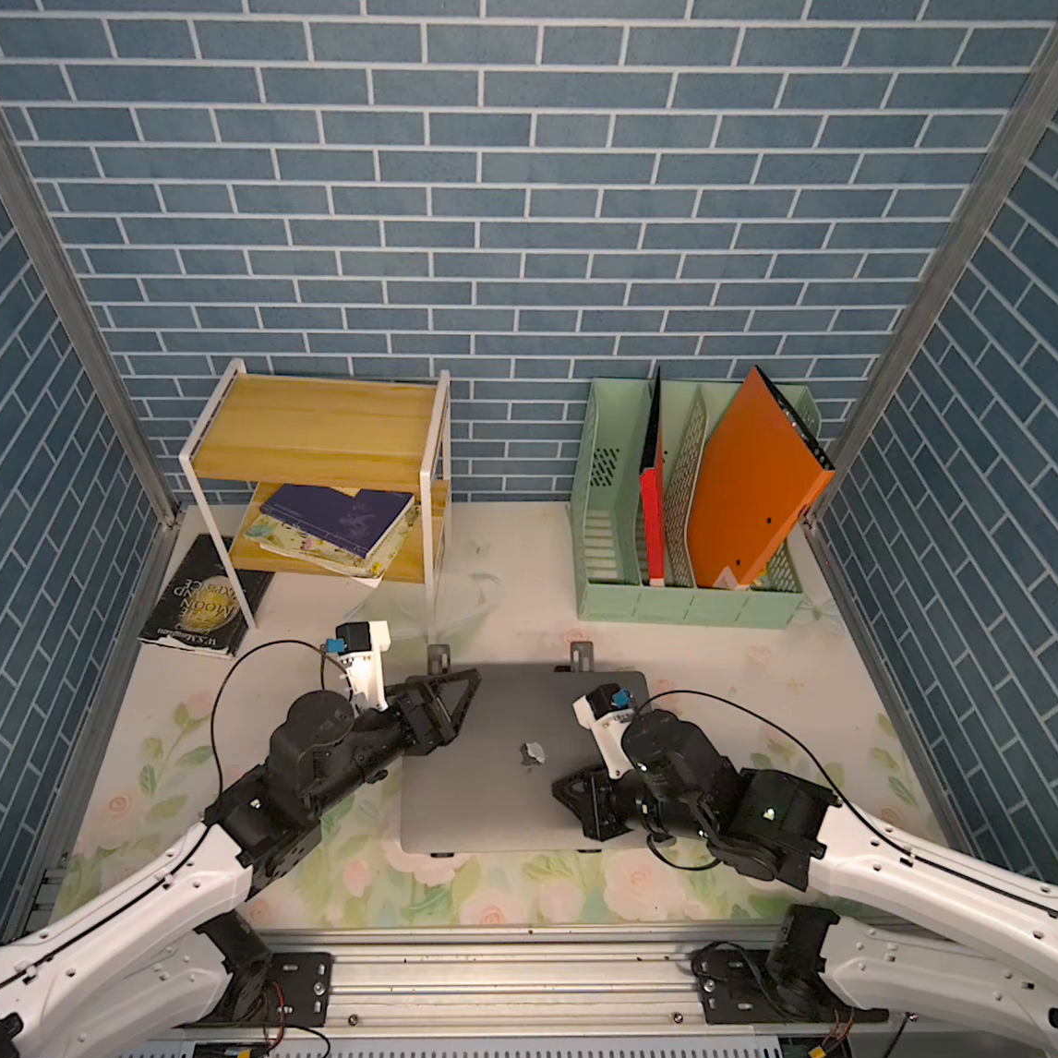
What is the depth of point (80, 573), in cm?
99.6
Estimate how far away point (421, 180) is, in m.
0.839
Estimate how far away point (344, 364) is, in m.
1.046
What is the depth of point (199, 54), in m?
0.744
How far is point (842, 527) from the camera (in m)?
1.206
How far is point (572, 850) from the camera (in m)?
0.846
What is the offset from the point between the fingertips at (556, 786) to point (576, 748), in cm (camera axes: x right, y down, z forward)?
3.7, -2.0, 8.3
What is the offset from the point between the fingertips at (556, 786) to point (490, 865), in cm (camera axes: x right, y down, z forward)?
-7.2, 12.0, 6.8
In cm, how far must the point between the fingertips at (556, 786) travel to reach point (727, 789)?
22.5
